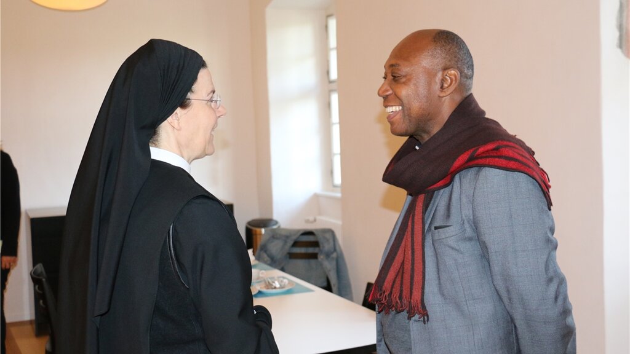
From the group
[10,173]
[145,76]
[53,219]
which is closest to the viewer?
[145,76]

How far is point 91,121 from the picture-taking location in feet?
20.6

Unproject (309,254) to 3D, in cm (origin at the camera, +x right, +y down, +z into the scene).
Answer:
(-4, 60, 475)

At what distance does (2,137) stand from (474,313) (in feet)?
18.8

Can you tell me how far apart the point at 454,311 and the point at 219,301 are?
1.97 feet

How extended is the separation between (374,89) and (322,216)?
2275 mm

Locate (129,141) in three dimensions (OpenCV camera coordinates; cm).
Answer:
(-43, -8, 140)

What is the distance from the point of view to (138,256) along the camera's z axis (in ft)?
4.61

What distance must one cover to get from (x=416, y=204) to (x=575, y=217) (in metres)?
1.03

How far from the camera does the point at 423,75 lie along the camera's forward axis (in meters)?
1.72

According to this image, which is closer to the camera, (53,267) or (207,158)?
(53,267)

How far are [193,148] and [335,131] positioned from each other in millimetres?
4913

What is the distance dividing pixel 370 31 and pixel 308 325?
2.27 metres

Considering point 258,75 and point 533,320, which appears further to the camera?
point 258,75

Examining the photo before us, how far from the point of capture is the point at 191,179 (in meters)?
1.48

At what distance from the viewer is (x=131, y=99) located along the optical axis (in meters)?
1.41

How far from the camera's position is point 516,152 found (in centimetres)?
150

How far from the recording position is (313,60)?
6.41m

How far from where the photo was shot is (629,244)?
7.52ft

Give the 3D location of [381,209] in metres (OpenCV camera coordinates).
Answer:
(0.46, 0.23, 4.18)

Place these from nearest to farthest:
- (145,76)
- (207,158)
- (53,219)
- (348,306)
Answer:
(145,76) → (348,306) → (53,219) → (207,158)

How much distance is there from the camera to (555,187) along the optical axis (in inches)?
98.0

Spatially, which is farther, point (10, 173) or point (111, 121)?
point (10, 173)
